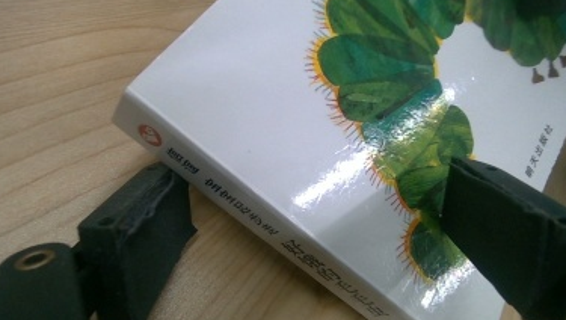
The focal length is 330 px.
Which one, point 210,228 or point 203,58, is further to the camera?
point 210,228

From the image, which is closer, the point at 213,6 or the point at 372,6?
the point at 213,6

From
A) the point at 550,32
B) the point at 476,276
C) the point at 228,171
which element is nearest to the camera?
the point at 228,171

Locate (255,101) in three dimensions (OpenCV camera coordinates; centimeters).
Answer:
(-0.7, -1.5, 8.2)

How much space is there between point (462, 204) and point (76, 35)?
144mm

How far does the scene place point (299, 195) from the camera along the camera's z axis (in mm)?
82

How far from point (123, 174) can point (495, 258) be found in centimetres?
10.5

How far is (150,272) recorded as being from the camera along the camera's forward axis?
68 millimetres

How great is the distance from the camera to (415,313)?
0.286 ft

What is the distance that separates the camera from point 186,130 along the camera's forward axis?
2.93 inches

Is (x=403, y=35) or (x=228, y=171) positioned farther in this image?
(x=403, y=35)

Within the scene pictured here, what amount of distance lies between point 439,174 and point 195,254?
0.080 m

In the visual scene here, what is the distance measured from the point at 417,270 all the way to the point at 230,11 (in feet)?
0.283

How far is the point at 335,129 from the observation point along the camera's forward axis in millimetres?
90

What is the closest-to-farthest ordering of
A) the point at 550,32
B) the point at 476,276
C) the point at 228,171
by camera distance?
1. the point at 228,171
2. the point at 476,276
3. the point at 550,32

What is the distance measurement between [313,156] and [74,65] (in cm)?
9.5

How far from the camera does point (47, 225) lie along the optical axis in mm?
88

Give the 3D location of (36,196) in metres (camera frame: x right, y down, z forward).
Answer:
(-0.068, 0.010, 0.090)

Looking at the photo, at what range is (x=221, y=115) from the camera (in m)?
0.078

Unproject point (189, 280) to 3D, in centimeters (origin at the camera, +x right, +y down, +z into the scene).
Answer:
(-2.8, 3.5, 9.6)

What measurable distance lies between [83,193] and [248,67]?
6.1 centimetres

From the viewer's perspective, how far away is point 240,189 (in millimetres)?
78

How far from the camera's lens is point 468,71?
120mm
